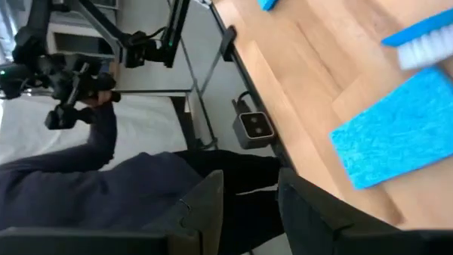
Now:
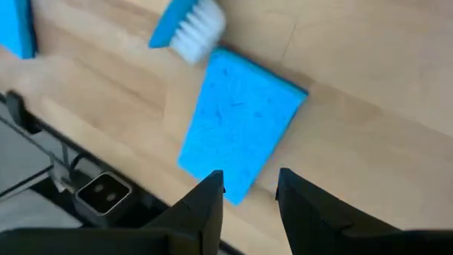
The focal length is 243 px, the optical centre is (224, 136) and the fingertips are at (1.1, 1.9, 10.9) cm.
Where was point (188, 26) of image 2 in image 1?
[427, 40]
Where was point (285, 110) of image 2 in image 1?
out of view
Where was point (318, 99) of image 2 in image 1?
out of view
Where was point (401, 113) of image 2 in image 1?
out of view
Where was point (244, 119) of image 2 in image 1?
[417, 130]
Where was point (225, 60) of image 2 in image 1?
[434, 77]
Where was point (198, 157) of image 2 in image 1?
[351, 138]
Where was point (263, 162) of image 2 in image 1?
[407, 169]
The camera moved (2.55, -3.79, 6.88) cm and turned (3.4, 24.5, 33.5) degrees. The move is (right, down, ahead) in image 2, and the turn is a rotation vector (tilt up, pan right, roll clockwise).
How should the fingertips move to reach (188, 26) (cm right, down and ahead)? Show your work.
Same point in image 1: (427, 40)
Lens distortion: small
With the camera's turn undone = (427, 40) rotated by (-3.4, -24.5, -33.5) degrees = (231, 19)
Parallax in x = 231 − 188 = 43 px
Pixels from centre = 231 − 224 = 7 px
Depth = (focal length × move right − pixels from centre × move ahead) / parallax = (243 × 2.55 − 7 × 6.88) / 43 = (619.65 − 48.16) / 43 = 571.49 / 43 = 13.3 cm
Right of the camera = (x − centre x) × depth / focal length = (188 − 224) × 13.3 / 243 = -2.0 cm
Down from the camera = (y − centre y) × depth / focal length = (26 − 136) × 13.3 / 243 = -6.0 cm
Offset = (right, down, depth) − fingertips = (-2.0, -6.0, 13.3) − (1.1, 1.9, 10.9) = (-3.1, -7.9, 2.4) cm
If I closed now, would that point be between the fingertips? no
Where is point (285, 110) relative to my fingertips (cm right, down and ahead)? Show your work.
Same point in image 1: out of view, so can't triangulate
Depth by eye ≈ 14.3 cm
Right of the camera = (x − centre x) × depth / focal length = (285 − 224) × 14.3 / 243 = 3.6 cm
Down from the camera = (y − centre y) × depth / focal length = (110 − 136) × 14.3 / 243 = -1.5 cm
Offset = (right, down, depth) − fingertips = (3.6, -1.5, 14.3) − (1.1, 1.9, 10.9) = (2.5, -3.4, 3.4) cm
If I closed now, would that point be between the fingertips? no
